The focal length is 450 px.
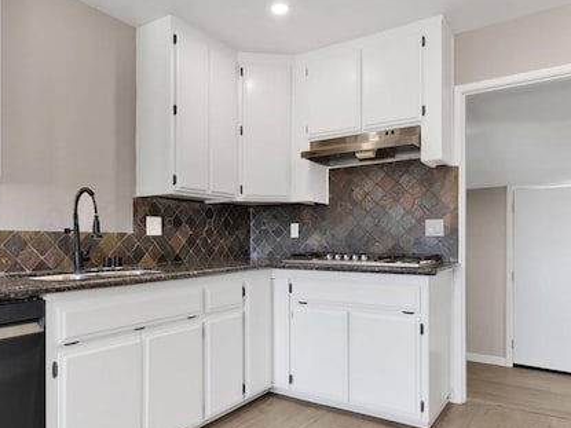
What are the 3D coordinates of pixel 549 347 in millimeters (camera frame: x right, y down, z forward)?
(2378, 1225, 4286)

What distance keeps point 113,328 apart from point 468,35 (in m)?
2.84

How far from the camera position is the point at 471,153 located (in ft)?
14.0

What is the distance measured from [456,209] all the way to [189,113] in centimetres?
185

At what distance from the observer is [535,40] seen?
2.96 metres

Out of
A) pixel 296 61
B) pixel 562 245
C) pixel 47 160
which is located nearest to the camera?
pixel 47 160

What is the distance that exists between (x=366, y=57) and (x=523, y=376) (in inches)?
117

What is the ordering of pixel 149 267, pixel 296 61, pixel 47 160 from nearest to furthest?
pixel 47 160 → pixel 149 267 → pixel 296 61

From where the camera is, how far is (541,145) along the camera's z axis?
13.1 feet

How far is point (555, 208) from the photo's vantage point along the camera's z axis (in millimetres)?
4386

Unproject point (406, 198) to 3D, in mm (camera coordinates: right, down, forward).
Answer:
(832, -97, 3274)

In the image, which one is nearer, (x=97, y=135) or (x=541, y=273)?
(x=97, y=135)

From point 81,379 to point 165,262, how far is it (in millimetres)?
1306

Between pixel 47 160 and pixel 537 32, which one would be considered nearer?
pixel 47 160

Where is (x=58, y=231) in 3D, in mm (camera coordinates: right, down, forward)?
(-1217, 96, 2310)

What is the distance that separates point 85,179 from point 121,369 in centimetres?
116

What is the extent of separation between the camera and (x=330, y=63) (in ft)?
10.8

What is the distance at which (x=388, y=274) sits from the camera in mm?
2580

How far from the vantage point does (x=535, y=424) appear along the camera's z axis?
8.93ft

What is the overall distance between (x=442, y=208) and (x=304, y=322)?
121 cm

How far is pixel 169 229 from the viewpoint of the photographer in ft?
9.95

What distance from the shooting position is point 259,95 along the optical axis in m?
3.35
